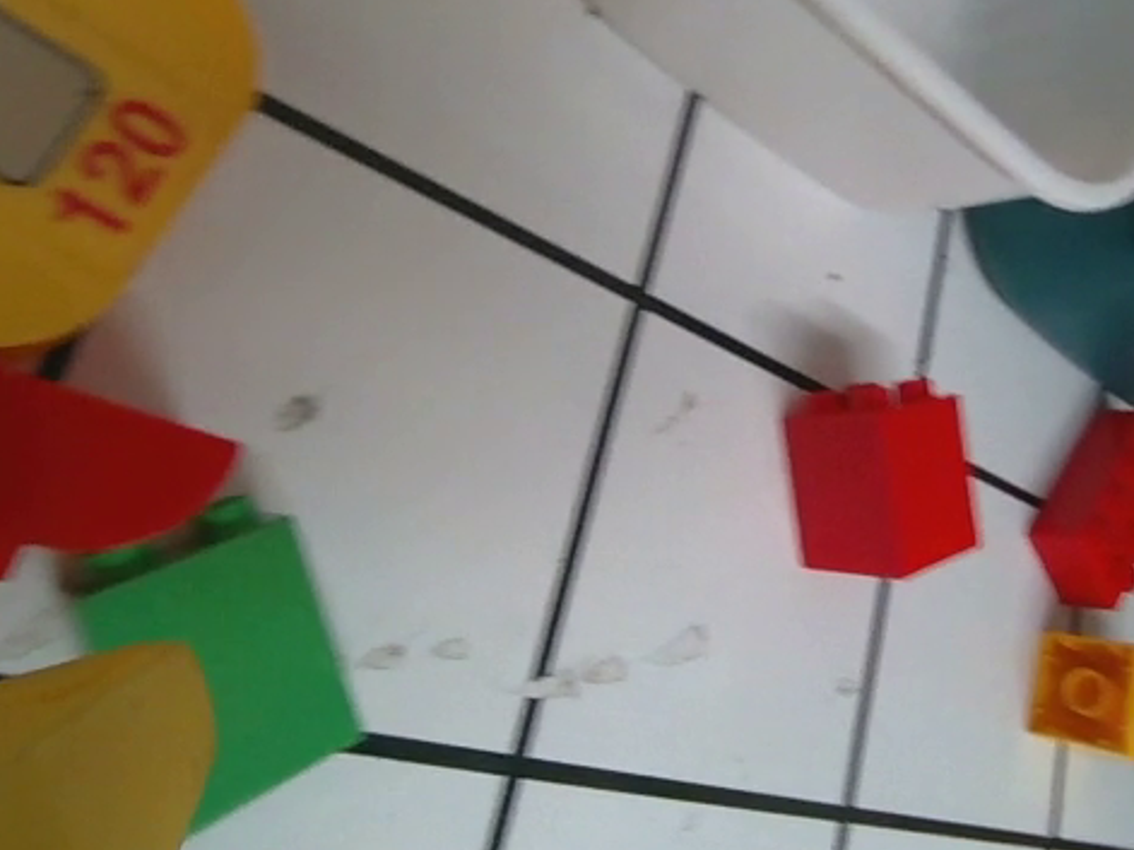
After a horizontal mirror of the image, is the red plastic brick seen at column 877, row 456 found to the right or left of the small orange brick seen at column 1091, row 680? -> right
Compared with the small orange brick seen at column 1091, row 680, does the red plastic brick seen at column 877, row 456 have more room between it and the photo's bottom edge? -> yes
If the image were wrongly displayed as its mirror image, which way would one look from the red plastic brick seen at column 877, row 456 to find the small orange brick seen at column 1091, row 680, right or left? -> left
